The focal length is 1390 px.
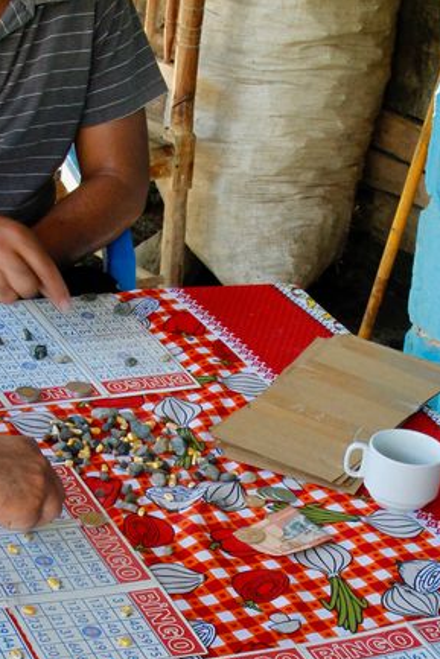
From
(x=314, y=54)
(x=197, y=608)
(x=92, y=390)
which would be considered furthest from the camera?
(x=314, y=54)

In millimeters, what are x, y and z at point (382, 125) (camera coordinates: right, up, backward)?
(566, 702, -4934)

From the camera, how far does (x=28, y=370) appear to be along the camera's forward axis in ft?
7.34

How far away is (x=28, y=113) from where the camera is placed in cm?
311

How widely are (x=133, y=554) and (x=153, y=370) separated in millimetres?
550

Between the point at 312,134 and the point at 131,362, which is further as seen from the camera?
the point at 312,134

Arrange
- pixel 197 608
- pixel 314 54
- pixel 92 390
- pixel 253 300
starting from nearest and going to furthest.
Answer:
pixel 197 608
pixel 92 390
pixel 253 300
pixel 314 54

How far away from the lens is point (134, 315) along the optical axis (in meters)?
2.48

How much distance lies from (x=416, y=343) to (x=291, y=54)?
148 cm

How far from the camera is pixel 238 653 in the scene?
159cm

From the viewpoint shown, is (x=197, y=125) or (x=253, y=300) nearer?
(x=253, y=300)

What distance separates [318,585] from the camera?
175cm

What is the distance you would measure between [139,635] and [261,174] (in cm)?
317

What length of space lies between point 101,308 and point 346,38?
229 cm

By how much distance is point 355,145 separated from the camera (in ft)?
15.5

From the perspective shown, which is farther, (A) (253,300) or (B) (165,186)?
(B) (165,186)

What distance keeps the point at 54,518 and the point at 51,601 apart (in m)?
0.18

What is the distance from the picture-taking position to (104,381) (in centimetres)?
223

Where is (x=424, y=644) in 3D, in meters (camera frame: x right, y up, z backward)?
(0.25, -0.38, -1.66)

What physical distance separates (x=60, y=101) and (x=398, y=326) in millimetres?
2027

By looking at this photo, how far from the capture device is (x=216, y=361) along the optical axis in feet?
7.68

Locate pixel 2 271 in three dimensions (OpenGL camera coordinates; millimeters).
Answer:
(-387, 101, -2498)

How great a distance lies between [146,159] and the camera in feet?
10.7
